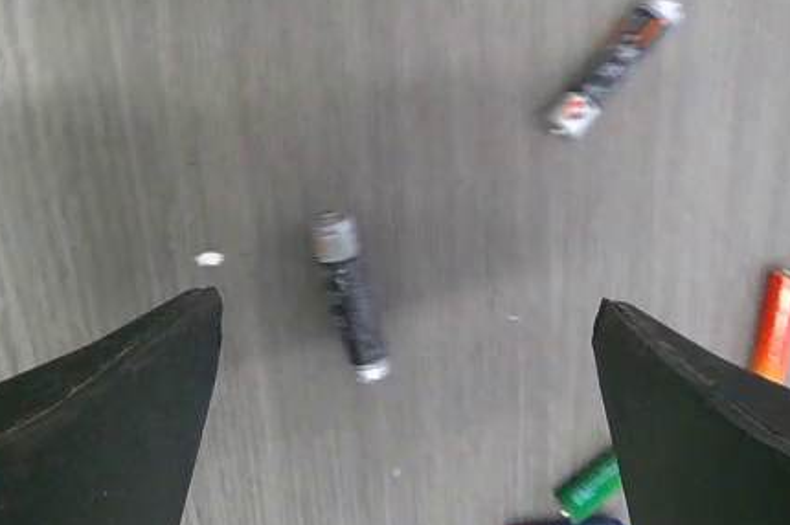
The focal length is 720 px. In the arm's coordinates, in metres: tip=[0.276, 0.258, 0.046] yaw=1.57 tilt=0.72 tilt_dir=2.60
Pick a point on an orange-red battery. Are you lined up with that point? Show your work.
Orange-red battery: pixel (785, 283)
Going straight down, the gripper lands at: (359, 269)
Gap right in the picture ≈ 0.140 m
Gap up in the picture ≈ -0.021 m
Picture right, in the arm's axes = (cos(yaw), sin(yaw)) = (cos(1.57), sin(1.57)) = (0.001, 1.000)
Picture up, in the arm's axes = (-sin(yaw), cos(yaw)) = (-1.000, 0.001)
Move = gap right × picture right + gap up × picture up = 0.140 × (0.001, 1.000) + (-0.021) × (-1.000, 0.001) = (0.021, 0.140) m
New position = tip + move = (0.276, 0.258) + (0.021, 0.140) = (0.297, 0.398) m
Length of the move = √(0.021² + 0.140²) = 0.142 m
Lined up (within 0.02 m)? 0.142 ≥ 0.02, so no
